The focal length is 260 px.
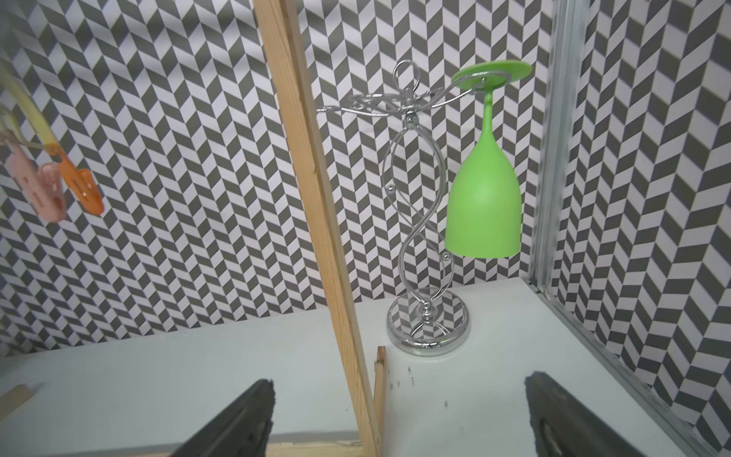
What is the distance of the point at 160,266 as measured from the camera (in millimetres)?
493

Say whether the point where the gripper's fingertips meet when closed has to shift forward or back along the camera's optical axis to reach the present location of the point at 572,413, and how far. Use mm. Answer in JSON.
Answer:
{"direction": "back", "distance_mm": 21}

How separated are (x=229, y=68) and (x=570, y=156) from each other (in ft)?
1.779

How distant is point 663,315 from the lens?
1.002 ft

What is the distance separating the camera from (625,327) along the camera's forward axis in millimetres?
357

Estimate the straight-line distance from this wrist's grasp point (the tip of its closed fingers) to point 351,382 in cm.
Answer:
12.0

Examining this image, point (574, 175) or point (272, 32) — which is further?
point (574, 175)

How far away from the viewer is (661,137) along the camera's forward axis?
11.13 inches

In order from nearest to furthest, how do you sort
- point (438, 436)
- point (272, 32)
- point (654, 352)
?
point (272, 32) → point (438, 436) → point (654, 352)

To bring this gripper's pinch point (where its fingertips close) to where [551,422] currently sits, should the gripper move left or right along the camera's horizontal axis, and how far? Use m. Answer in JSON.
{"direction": "right", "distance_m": 0.047}

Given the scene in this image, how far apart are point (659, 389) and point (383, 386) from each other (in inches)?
13.67

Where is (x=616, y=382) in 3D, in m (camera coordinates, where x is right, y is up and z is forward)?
(0.297, -0.170, 0.323)

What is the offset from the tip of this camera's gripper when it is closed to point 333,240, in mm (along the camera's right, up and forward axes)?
(-34, 50, 58)

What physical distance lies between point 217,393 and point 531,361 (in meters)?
0.447

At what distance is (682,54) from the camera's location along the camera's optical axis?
0.253 metres

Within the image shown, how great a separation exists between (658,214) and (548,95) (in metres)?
0.220

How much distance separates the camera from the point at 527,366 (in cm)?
34.8

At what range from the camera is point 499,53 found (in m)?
0.383

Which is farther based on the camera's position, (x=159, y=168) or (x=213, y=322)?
(x=213, y=322)

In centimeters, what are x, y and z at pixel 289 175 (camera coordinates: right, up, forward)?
(-15.9, 10.0, 43.9)

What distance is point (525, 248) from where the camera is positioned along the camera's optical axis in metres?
0.501

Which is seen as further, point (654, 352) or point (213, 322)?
point (213, 322)

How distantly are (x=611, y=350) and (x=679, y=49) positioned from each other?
359 mm

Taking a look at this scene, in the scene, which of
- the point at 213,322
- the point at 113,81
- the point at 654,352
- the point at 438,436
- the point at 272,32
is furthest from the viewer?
the point at 213,322

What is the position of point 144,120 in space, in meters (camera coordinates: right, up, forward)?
(-0.374, 0.172, 0.399)

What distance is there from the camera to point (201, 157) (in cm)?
42.3

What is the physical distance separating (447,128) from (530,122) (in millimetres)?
135
